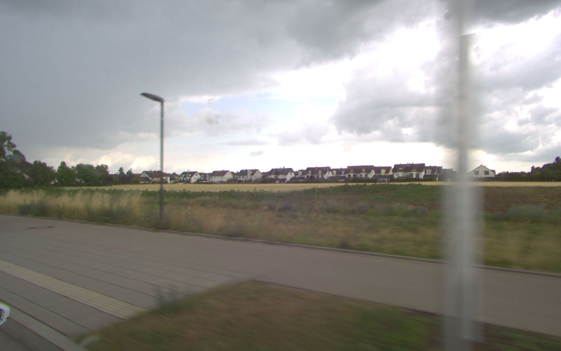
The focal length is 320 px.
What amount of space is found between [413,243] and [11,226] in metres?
13.5

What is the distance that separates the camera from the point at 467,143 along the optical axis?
199cm

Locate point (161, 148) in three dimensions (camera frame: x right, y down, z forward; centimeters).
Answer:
(-387, -83, 1047)

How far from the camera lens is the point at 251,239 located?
322 inches

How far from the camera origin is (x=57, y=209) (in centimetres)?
1498

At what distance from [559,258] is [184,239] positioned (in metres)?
8.15

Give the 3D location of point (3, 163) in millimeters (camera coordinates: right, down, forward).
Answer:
(-60673, -2437, 71089)

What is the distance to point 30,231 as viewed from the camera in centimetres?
1008

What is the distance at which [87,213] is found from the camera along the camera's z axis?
13575 mm

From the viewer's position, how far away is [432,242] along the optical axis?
8.35 meters

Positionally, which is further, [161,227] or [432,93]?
[161,227]

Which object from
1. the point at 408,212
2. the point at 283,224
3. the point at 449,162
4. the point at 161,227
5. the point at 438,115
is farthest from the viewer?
the point at 408,212

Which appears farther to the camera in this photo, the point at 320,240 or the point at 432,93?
the point at 320,240

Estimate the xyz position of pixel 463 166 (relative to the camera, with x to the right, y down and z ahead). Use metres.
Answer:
(1.11, -0.05, 1.89)

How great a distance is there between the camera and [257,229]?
341 inches

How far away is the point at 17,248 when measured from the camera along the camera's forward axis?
714 centimetres

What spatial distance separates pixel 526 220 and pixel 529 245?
6784 millimetres

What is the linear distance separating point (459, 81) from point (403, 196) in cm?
3533

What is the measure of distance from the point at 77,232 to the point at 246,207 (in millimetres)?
13347

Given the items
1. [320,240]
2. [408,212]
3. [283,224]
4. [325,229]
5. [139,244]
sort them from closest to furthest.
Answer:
1. [139,244]
2. [320,240]
3. [325,229]
4. [283,224]
5. [408,212]

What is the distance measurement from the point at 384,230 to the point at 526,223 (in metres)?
6.58

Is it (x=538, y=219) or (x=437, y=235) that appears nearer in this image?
(x=437, y=235)

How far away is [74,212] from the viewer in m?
14.5
